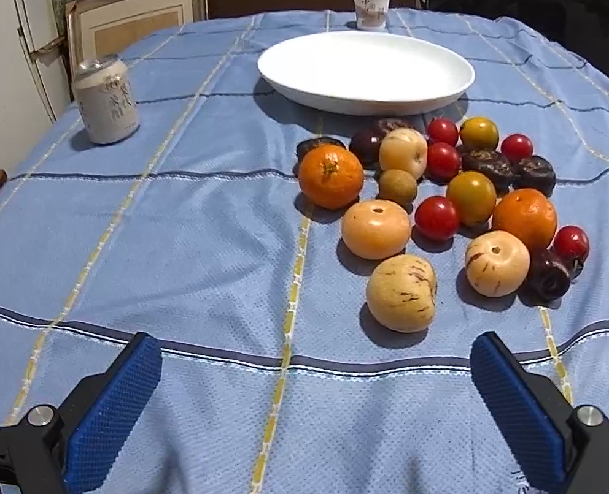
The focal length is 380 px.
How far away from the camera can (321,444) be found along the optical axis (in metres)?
0.158

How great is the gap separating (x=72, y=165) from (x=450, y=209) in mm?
365

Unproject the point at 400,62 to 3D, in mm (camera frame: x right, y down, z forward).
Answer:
(131, -252, 463)

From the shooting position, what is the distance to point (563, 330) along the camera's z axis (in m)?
0.189

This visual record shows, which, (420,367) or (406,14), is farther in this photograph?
(406,14)

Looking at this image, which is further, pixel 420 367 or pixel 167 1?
pixel 167 1

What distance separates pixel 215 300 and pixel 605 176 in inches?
14.30

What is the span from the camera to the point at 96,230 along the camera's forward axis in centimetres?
27.3

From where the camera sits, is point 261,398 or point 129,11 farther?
point 129,11

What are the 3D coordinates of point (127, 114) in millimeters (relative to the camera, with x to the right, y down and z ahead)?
(-193, -141, 359)

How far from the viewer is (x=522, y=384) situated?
0.078 m

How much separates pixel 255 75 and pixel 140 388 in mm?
459

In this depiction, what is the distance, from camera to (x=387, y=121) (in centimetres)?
32.4

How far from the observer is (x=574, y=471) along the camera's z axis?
4.8 centimetres

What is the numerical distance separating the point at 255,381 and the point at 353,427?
0.180 feet

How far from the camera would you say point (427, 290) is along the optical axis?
183 mm

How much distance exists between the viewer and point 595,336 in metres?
0.172

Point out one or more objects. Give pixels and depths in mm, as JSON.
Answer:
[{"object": "peach-coloured smooth round fruit", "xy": [376, 230], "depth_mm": 223}, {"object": "pale yellow speckled round fruit", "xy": [401, 292], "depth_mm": 182}, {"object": "bright orange citrus", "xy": [332, 178], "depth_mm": 250}, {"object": "small white paper cup", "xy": [372, 6], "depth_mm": 567}]
